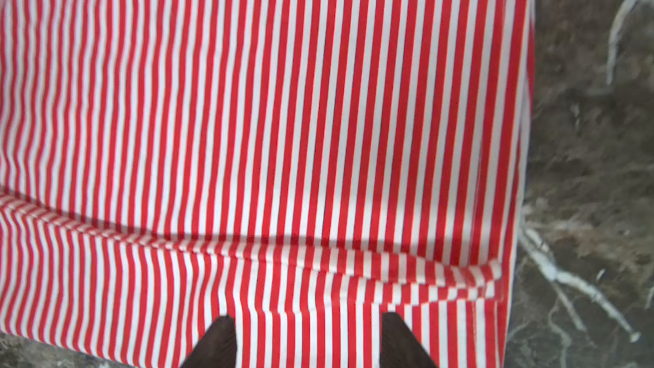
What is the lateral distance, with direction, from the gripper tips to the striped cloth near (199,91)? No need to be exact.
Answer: left 7cm
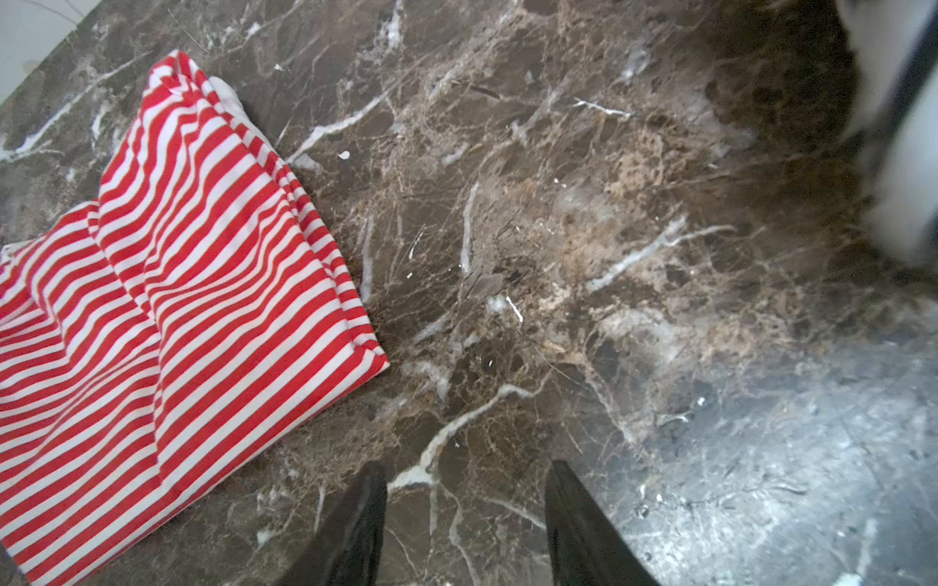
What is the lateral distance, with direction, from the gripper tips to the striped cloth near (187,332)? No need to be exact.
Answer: left 12cm
